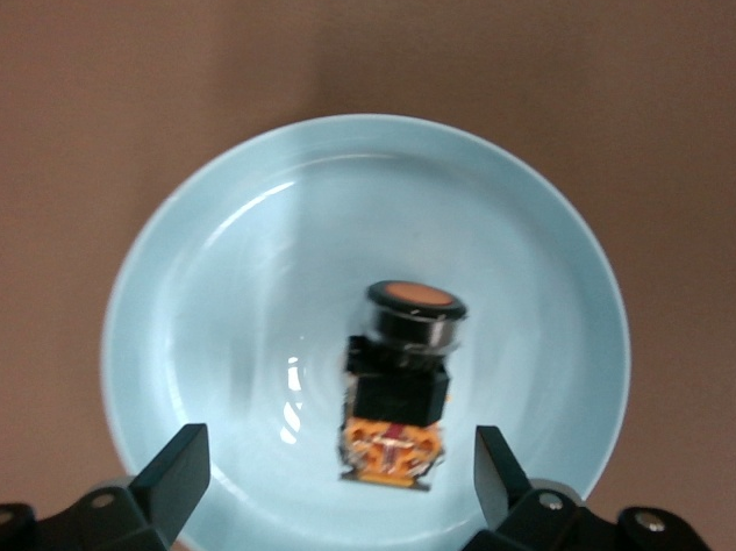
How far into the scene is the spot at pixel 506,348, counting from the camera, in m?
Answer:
It's about 0.171 meters away.
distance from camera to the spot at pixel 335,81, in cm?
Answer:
The camera is 15.9 centimeters from the spot at pixel 335,81.
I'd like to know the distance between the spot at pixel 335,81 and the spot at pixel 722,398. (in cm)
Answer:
That's roughly 19.8 centimeters.
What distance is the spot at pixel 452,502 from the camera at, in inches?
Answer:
About 7.2 inches from the camera.
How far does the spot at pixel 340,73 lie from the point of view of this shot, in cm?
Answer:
It's roughly 15.9 centimeters from the lens.
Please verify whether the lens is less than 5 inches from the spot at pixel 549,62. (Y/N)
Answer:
N
